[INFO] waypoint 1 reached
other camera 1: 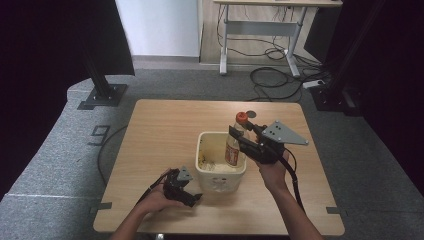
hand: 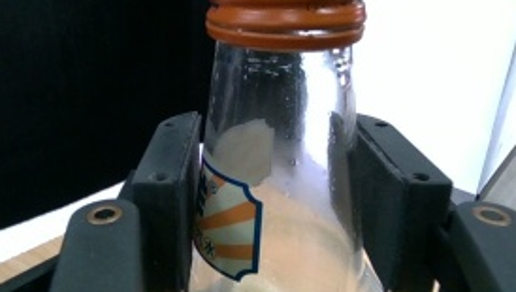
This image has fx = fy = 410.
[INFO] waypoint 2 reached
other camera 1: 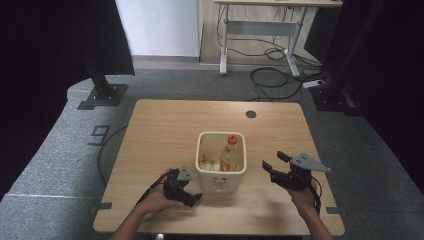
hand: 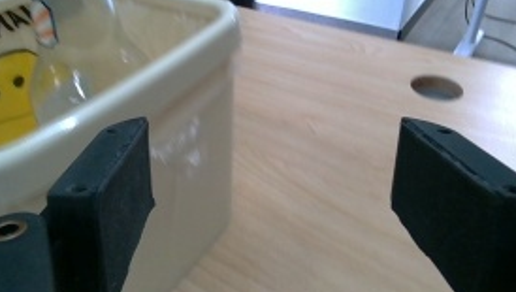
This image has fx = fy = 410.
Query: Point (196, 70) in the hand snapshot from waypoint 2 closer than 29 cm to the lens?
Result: yes
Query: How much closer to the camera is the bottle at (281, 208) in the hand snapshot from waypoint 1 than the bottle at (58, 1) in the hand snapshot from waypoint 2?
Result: 7.5 cm
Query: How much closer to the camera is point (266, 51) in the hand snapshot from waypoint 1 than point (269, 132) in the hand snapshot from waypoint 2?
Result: 29.7 cm
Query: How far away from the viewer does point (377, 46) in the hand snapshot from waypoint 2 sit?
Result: 49.5 cm
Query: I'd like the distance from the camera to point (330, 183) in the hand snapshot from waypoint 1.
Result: 8.1 cm
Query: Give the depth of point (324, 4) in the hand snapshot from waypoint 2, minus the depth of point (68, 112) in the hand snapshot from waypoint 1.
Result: 56.7 cm
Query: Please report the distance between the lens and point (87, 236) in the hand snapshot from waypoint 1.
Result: 6.4 cm
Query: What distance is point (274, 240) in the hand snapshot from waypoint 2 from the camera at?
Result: 27.9 cm
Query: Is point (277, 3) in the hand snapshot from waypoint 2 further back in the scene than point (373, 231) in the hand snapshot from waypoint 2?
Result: yes
